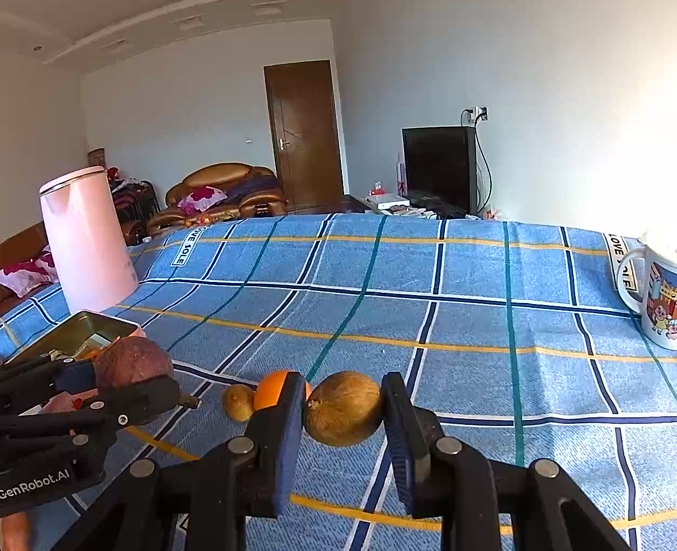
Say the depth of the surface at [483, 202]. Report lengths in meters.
1.584 m
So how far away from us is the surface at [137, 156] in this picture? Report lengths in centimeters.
360.5 cm
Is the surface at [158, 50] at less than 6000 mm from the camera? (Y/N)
Y
